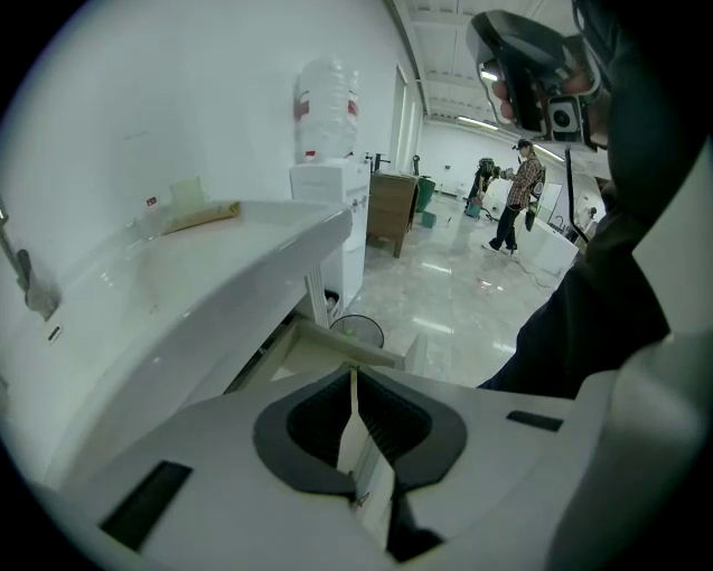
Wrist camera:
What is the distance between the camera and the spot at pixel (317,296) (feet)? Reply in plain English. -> Estimated at 1.1 feet.
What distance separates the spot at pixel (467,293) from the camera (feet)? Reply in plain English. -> Its depth is about 4.3 feet.
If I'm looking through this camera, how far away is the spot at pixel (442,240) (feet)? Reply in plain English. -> The depth is 6.9 feet.
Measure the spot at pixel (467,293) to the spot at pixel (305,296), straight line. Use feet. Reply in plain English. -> My estimate is 4.8 feet.
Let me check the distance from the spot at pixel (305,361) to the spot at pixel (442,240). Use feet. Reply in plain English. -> It comes to 7.6 feet.
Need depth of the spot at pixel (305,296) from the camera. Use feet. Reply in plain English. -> 1.0 feet.
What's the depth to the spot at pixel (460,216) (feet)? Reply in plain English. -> The depth is 10.2 feet.
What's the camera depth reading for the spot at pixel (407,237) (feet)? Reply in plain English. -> That's 6.6 feet.
